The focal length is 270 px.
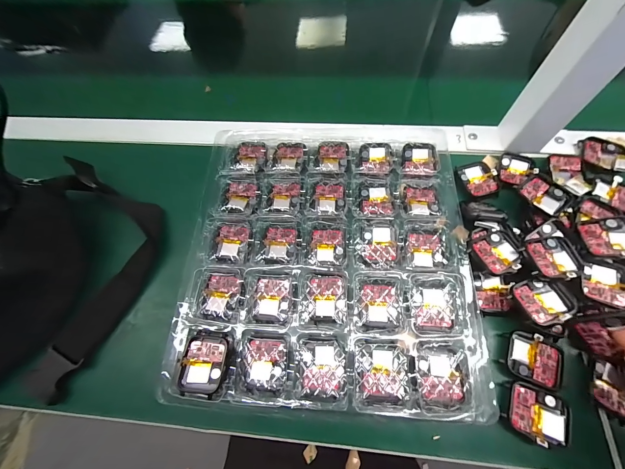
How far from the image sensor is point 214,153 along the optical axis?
0.32 metres

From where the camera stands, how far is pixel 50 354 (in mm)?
249

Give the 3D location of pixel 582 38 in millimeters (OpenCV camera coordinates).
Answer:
(219, -159, 223)

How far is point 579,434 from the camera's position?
0.698 ft

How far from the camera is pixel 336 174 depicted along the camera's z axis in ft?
1.00

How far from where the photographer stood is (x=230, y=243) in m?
0.28

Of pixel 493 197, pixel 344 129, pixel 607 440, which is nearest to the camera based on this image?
pixel 607 440

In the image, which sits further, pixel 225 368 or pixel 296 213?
pixel 296 213

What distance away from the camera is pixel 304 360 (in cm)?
23.1

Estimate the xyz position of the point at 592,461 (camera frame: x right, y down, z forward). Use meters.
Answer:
(0.210, 0.171, 0.206)

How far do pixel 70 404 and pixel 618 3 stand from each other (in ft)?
1.76

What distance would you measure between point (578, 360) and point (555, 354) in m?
0.03

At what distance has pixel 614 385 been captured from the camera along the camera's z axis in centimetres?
21.7

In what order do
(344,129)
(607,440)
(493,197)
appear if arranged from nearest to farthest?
1. (607,440)
2. (493,197)
3. (344,129)

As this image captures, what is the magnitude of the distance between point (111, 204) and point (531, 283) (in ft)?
1.42

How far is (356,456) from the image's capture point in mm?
338

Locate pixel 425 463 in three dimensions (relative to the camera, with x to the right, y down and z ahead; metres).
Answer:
(0.316, 0.642, 0.770)

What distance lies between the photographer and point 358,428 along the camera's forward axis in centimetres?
21.8

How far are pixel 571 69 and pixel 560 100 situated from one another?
2.9 cm

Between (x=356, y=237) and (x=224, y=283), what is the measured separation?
137 mm

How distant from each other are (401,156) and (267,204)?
6.34 inches

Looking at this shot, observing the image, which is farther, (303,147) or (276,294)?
(303,147)

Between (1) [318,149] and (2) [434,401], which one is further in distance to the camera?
(1) [318,149]
